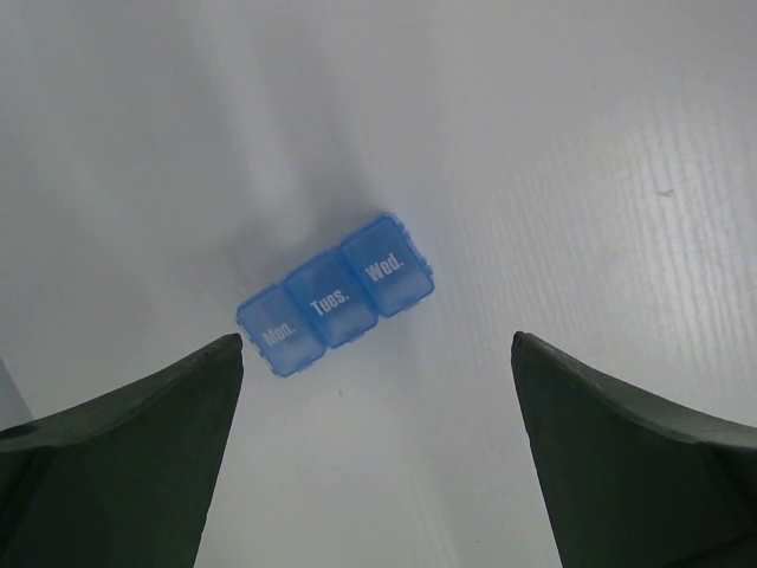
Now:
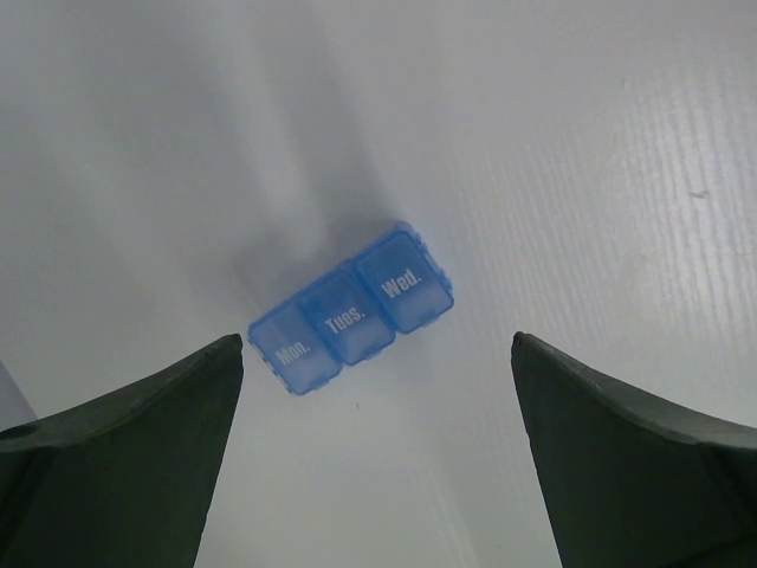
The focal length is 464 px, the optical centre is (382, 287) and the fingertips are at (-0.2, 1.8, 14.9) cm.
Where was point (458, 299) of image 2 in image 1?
[439, 286]
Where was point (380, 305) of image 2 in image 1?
[363, 289]
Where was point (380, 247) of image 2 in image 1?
[365, 233]
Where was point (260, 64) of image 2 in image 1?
[256, 64]
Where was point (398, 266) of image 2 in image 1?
[381, 251]
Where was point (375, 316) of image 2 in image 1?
[359, 299]
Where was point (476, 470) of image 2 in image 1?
[456, 462]
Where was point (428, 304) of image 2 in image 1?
[410, 289]
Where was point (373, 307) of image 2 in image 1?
[357, 290]
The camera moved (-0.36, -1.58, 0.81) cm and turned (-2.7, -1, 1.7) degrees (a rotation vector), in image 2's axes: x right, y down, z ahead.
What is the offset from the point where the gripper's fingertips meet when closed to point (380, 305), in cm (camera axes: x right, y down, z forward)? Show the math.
Same point in image 1: (363, 289)
Lens distortion: small
With the camera's turn undone = (363, 289) rotated by (2.7, 1, -1.7) degrees = (371, 268)
Parallax in y = 268 - 305 = -37 px
Pixels from centre = 268 - 287 = -19 px
Depth = (focal length * move down - pixels from centre * move ahead) / parallax = (464 * (-1.58) - (-19) * 0.81) / (-37) = (-733.12 - (-15.39)) / (-37) = -717.73 / (-37) = 19.4 cm
Right of the camera = (x - centre x) * depth / focal length = (380 - 382) * 19.4 / 464 = -0.1 cm
Down from the camera = (y - centre y) * depth / focal length = (305 - 287) * 19.4 / 464 = 0.8 cm
Offset = (right, down, depth) - fingertips = (-0.1, 0.8, 19.4) - (-0.2, 1.8, 14.9) = (0.1, -1.0, 4.5) cm
Between the fingers? no
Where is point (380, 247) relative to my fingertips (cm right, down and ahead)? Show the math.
Same point in image 1: (365, 233)
Lens distortion: small
With the camera's turn undone = (365, 233) rotated by (2.7, 1, -1.7) degrees = (371, 211)
Parallax in y = 211 - 247 = -36 px
Pixels from centre = 211 - 287 = -76 px
Depth = (focal length * move down - pixels from centre * move ahead) / parallax = (464 * (-1.58) - (-76) * 0.81) / (-36) = (-733.12 - (-61.56)) / (-36) = -671.56 / (-36) = 18.7 cm
Right of the camera = (x - centre x) * depth / focal length = (380 - 382) * 18.7 / 464 = -0.1 cm
Down from the camera = (y - centre y) * depth / focal length = (247 - 287) * 18.7 / 464 = -1.6 cm
Offset = (right, down, depth) - fingertips = (-0.1, -1.6, 18.7) - (-0.2, 1.8, 14.9) = (0.1, -3.4, 3.8) cm
Between the fingers? no
